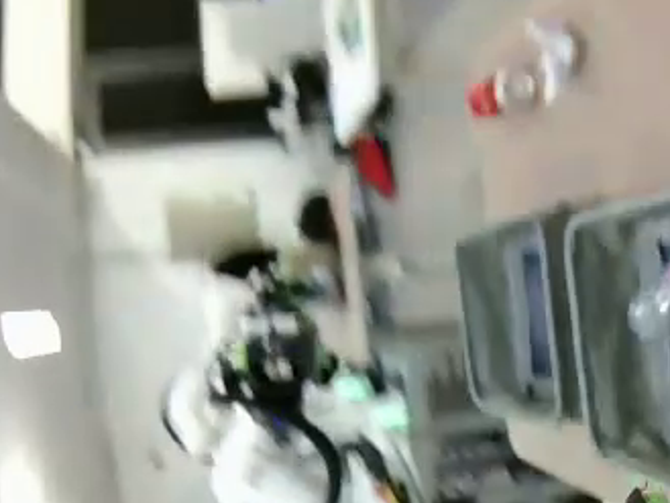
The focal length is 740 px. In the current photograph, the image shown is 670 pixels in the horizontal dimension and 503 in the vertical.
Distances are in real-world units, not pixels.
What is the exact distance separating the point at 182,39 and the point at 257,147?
106.8cm

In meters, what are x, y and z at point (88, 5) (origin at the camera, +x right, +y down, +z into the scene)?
(-1.981, -1.993, 5.585)

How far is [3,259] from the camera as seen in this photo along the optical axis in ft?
12.914

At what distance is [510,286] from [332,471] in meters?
0.346

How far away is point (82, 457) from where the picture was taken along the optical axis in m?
4.853

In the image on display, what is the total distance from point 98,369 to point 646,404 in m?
5.415

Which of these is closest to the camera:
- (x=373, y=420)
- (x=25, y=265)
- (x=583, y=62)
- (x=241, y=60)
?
(x=583, y=62)

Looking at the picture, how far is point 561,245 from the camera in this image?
0.701 meters

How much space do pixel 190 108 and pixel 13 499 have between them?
329.2cm

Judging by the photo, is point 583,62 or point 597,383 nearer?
point 597,383

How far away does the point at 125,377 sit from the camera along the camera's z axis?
5.595m

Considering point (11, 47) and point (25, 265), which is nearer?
point (25, 265)

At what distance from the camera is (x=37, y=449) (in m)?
4.048

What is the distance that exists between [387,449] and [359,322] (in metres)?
0.422

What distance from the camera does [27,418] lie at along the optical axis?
12.989ft

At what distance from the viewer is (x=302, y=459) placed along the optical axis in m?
0.997

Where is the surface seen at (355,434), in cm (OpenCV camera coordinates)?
(6.5, 62.1, 249.2)

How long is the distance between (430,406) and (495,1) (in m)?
1.776

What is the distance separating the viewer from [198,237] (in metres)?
5.728

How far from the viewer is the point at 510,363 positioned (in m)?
0.970

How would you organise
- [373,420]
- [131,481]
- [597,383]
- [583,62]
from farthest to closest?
[131,481] > [373,420] > [583,62] > [597,383]

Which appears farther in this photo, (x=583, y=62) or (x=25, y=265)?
(x=25, y=265)

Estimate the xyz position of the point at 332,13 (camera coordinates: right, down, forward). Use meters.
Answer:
(-0.014, -0.722, 2.193)
